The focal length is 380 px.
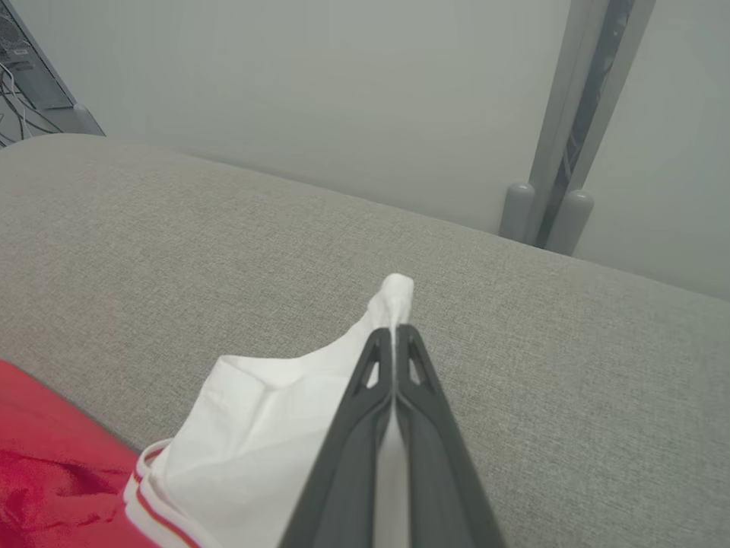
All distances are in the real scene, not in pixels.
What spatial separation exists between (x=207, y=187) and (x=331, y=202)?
13.8cm

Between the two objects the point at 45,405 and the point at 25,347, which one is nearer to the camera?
the point at 45,405

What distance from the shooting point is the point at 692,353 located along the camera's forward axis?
20.4 centimetres

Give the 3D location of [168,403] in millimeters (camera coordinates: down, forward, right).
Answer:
(75, 219, -114)

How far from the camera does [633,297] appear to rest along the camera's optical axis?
0.24 metres

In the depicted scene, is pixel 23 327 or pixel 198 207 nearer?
pixel 23 327

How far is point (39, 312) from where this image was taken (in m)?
0.29

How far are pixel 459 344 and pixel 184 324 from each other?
0.18 metres

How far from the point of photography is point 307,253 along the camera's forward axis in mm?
301

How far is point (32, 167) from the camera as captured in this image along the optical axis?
0.47 m

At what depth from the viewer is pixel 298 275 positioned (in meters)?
0.28

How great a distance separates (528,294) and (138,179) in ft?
1.37

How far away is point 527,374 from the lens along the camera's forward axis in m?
0.20

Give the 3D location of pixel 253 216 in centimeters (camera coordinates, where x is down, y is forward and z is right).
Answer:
(-5.1, 34.8, -10.0)

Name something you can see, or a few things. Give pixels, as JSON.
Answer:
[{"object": "grey post", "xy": [548, 152]}]

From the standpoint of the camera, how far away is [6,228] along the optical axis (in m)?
0.39

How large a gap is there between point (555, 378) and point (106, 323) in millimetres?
299

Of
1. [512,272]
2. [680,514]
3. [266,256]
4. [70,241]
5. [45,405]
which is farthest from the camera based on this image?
[70,241]
